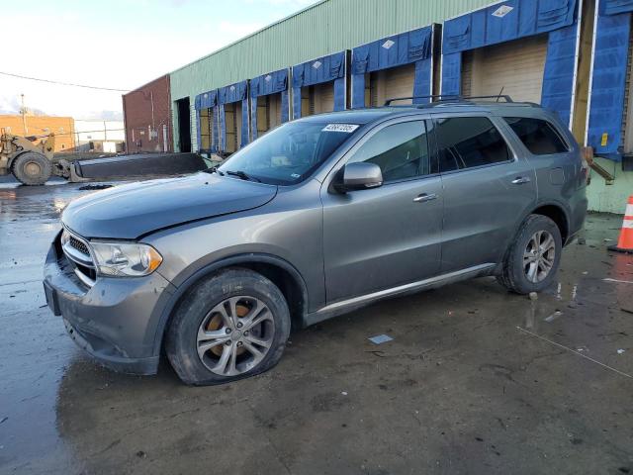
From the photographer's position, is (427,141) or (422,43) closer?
(427,141)

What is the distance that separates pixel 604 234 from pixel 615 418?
6082 millimetres

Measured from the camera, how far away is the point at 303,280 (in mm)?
3363

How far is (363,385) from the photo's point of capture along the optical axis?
10.6 feet

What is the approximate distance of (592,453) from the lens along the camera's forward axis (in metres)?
2.53

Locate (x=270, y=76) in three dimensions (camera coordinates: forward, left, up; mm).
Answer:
(20938, 1950, 6815)

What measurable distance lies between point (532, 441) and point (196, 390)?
6.56 feet

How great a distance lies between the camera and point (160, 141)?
116ft

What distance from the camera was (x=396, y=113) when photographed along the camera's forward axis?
13.0 feet

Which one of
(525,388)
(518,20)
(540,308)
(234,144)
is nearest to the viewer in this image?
(525,388)

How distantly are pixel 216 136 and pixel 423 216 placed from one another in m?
24.7

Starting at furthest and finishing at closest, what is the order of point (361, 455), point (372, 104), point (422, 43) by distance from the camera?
point (372, 104), point (422, 43), point (361, 455)

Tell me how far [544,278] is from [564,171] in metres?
1.08

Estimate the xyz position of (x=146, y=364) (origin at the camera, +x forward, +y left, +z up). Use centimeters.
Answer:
(292, 100, -75)

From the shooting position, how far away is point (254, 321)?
3.23 m

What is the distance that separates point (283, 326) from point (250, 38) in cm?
2173

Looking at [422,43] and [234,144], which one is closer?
[422,43]

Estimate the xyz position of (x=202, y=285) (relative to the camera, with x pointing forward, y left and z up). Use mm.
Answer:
(3020, 699, -293)

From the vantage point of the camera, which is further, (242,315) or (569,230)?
(569,230)

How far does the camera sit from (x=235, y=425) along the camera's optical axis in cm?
280

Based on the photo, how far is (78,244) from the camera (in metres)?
3.26

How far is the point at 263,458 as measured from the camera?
252 cm

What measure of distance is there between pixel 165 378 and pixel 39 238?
6.01m
